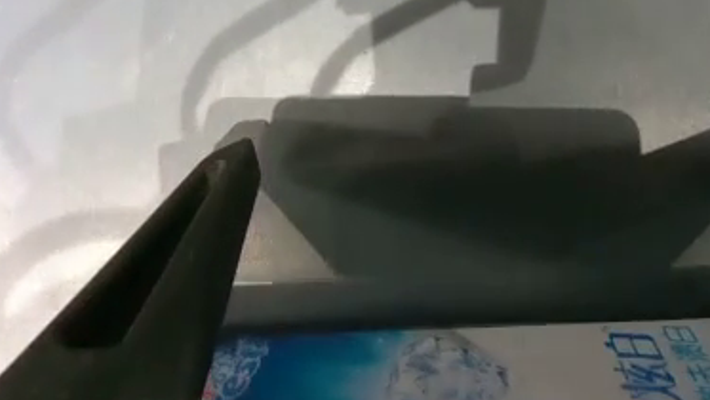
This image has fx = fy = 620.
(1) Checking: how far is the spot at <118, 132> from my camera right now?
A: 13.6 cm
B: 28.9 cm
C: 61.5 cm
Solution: A: 13.6 cm
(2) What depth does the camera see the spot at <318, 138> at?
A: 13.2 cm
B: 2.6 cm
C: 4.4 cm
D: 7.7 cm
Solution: A: 13.2 cm
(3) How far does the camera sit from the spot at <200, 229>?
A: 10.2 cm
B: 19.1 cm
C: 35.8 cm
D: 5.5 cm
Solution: A: 10.2 cm
